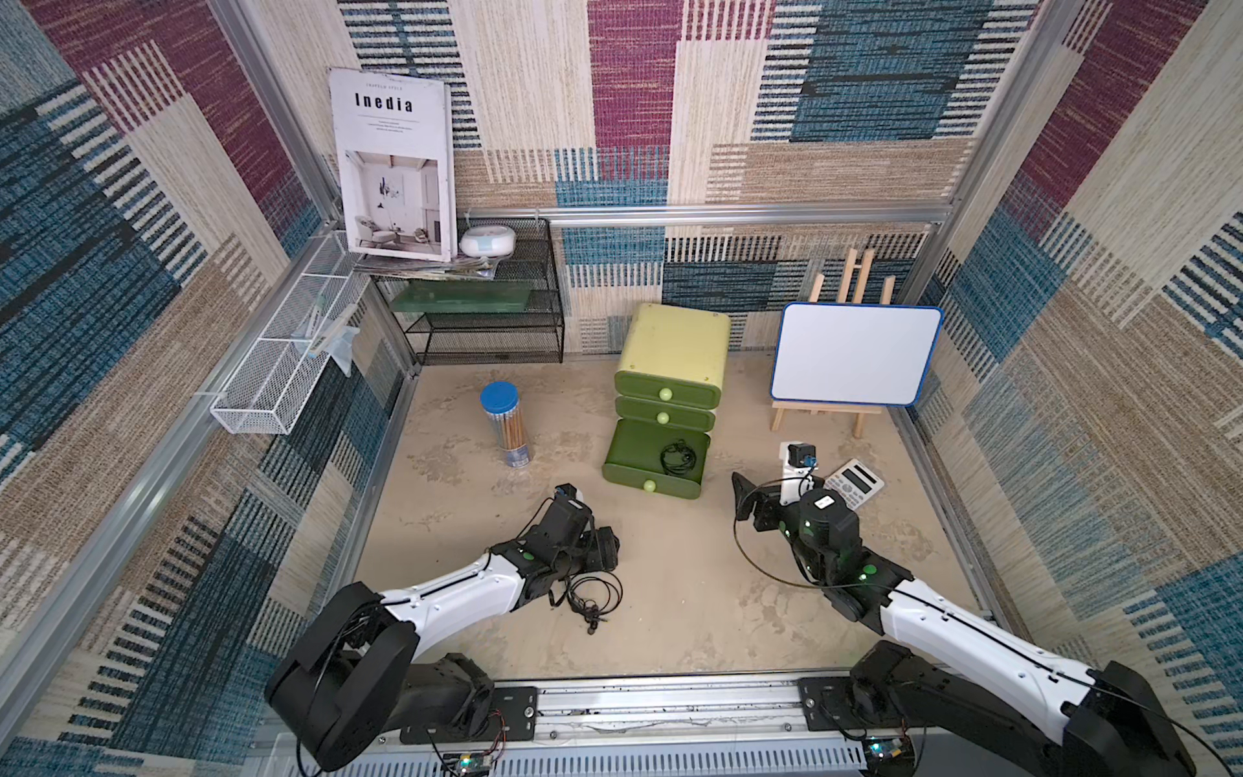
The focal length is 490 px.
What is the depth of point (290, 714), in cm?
42.2
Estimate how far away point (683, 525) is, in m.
0.954
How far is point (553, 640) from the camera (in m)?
0.825
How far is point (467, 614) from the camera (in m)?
0.536
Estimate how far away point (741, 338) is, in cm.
125.0
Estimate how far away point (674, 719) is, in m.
0.748
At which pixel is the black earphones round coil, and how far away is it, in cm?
(676, 457), 103.3 cm
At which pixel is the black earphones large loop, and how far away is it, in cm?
(663, 452), 103.5 cm
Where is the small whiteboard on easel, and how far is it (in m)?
(831, 357), 0.996 m
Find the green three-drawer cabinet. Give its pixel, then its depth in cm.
(669, 377), 88.9 cm
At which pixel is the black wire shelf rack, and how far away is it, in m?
(514, 316), 1.168 m
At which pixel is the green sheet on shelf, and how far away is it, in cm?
(412, 298), 102.2 cm
